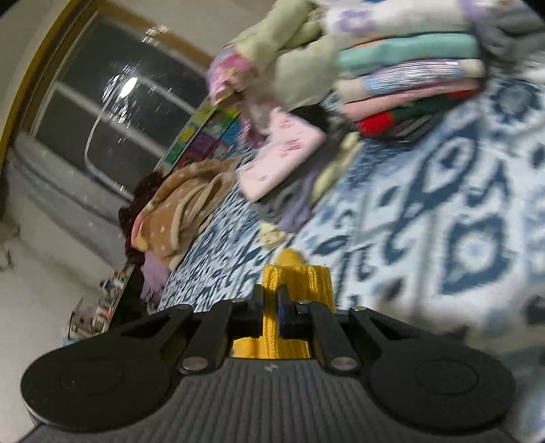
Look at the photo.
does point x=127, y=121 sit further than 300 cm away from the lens Nope.
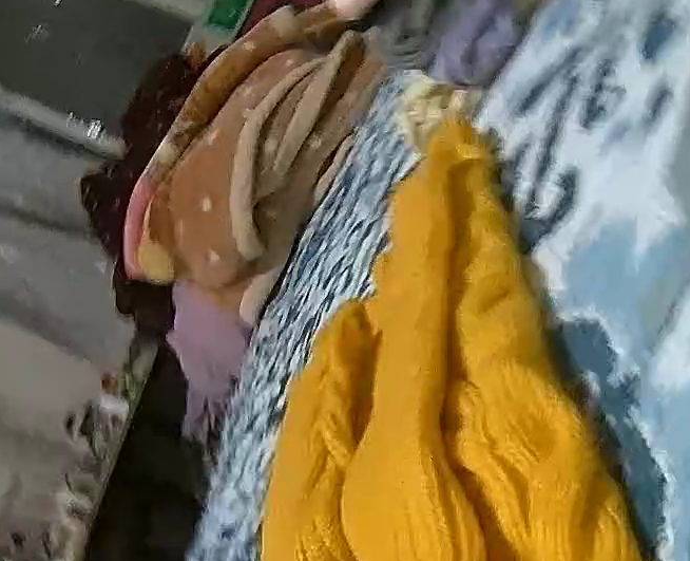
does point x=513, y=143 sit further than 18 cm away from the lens Yep.
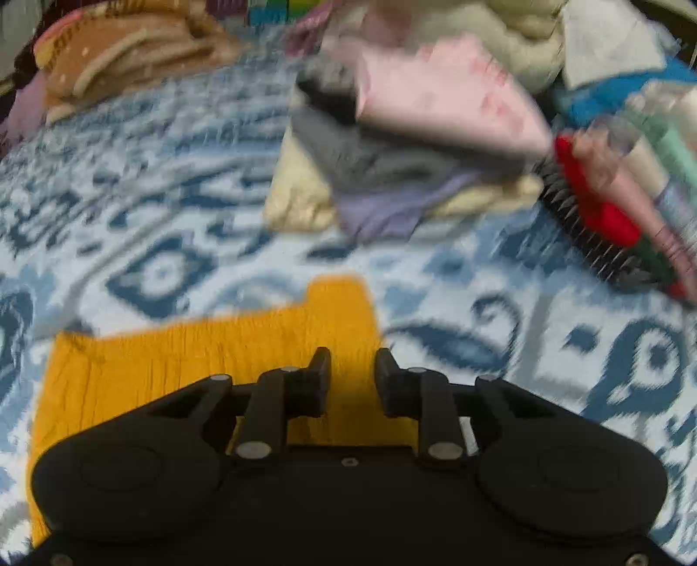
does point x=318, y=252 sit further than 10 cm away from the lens Yep.
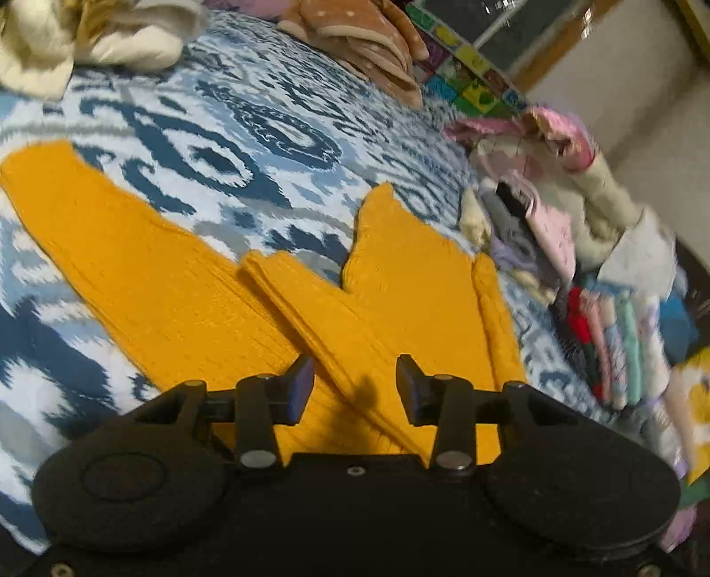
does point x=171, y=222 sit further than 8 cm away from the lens Yep.
